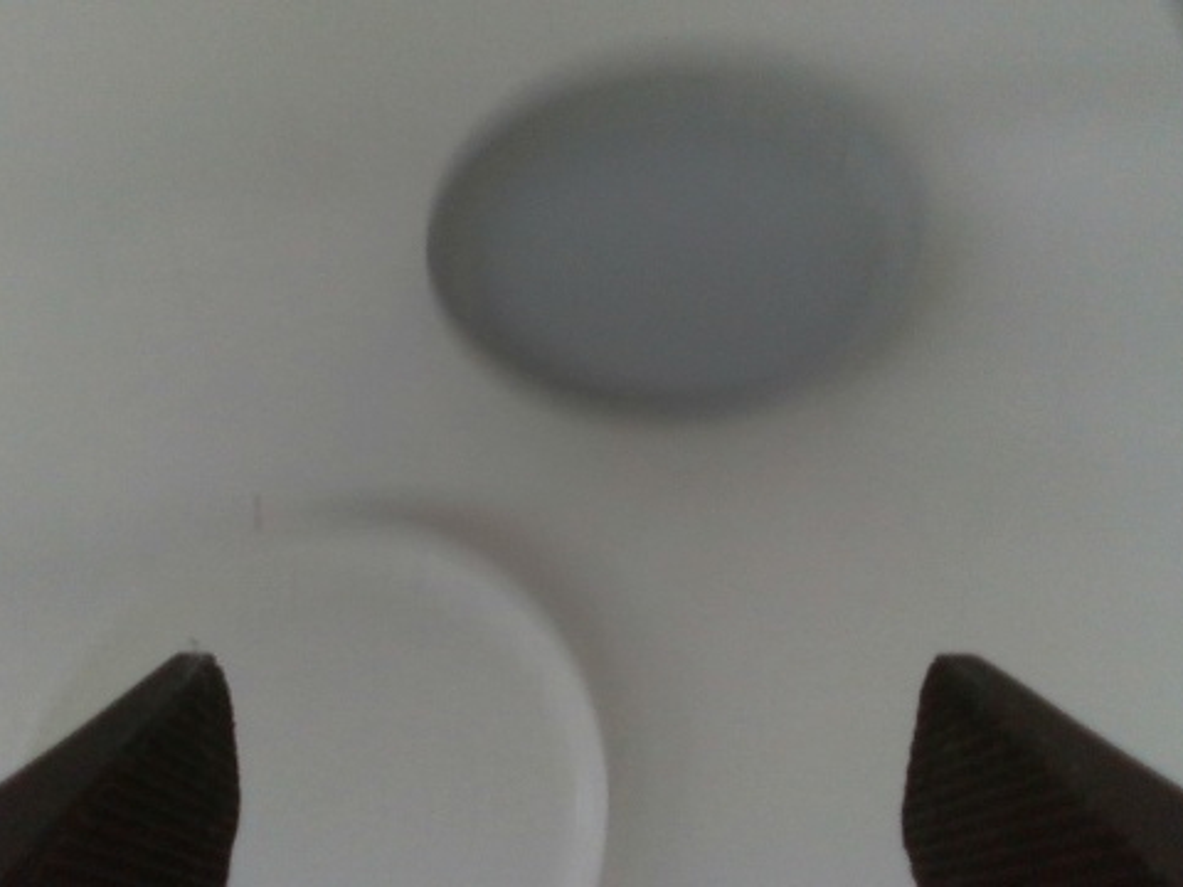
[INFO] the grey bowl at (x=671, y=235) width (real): 19.2 centimeters
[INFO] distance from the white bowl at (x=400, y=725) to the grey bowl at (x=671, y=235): 21.5 centimeters
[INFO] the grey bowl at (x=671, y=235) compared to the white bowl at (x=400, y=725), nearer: The white bowl
